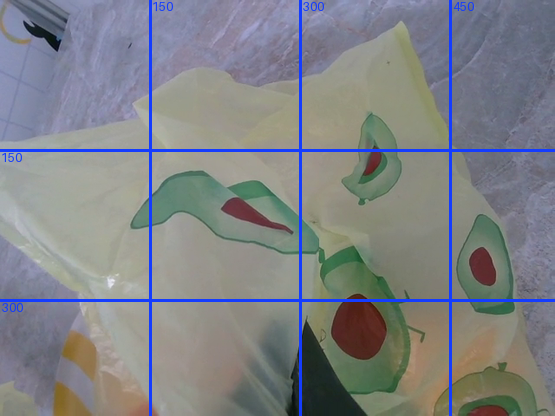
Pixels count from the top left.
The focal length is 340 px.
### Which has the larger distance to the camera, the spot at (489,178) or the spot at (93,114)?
spot at (93,114)

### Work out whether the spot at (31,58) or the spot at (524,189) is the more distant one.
spot at (31,58)

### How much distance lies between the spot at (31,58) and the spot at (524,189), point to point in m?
0.867

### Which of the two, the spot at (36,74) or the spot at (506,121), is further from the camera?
spot at (36,74)

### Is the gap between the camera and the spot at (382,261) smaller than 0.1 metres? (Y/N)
N

